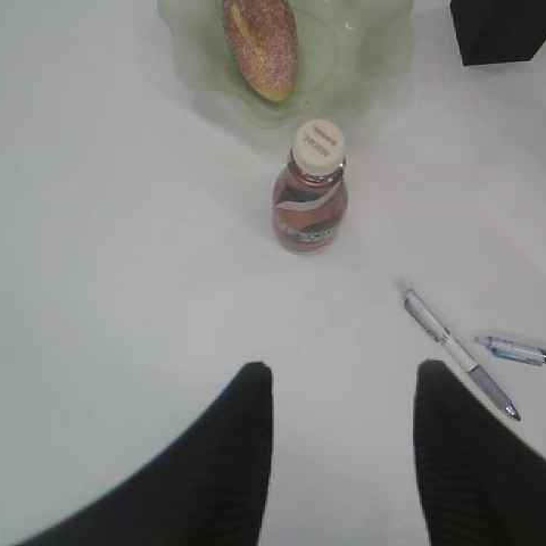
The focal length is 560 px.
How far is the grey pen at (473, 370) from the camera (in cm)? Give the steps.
Real span: about 14.7 cm
Endpoints: (398, 286), (518, 420)
Span in pixels = sqrt((518 - 398)^2 + (420 - 286)^2) = 180 px
Distance = focal length * real span / span in pixels = 560 * 14.7 / 180 = 45.7 cm
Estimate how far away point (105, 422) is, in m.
0.434
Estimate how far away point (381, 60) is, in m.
0.507
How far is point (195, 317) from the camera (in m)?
0.461
